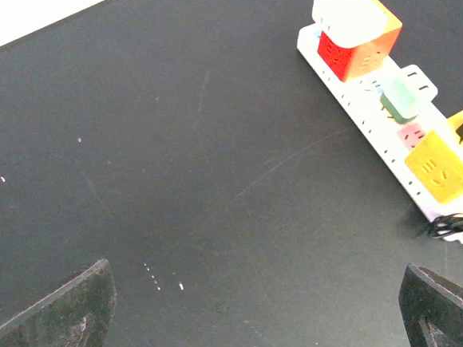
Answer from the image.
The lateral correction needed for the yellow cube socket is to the right.
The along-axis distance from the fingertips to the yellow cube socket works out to 7.5 inches.
